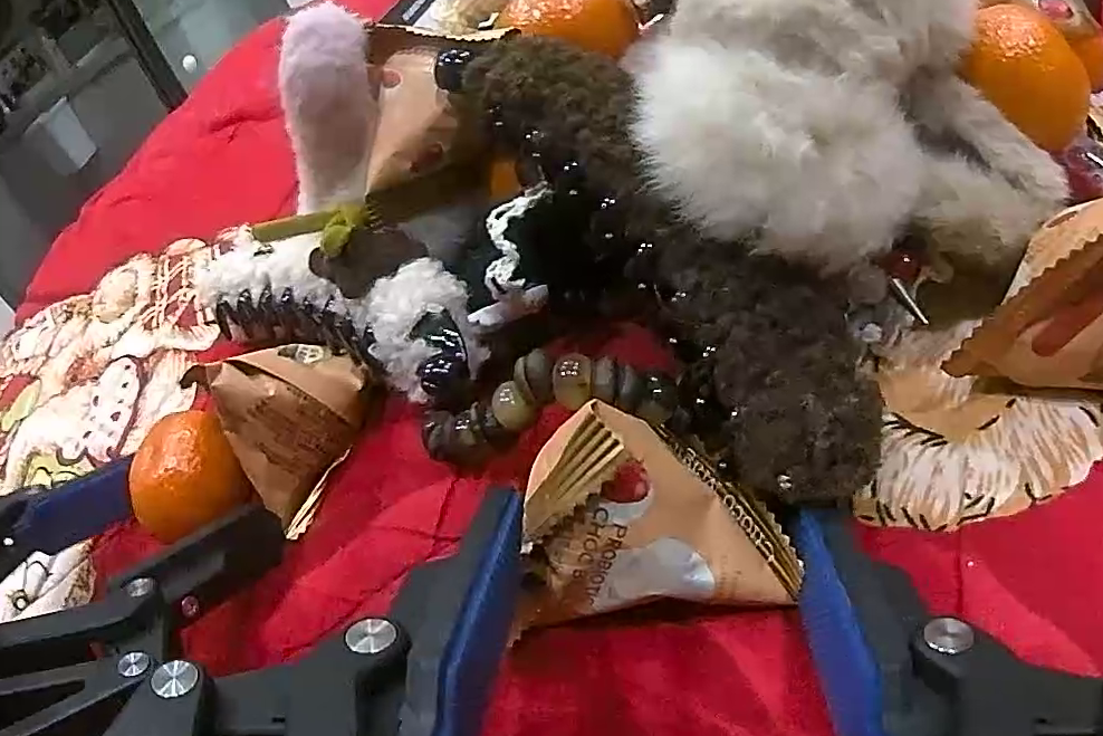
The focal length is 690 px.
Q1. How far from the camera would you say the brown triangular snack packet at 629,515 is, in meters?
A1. about 0.107 meters

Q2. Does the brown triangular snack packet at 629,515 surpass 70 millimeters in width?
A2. no

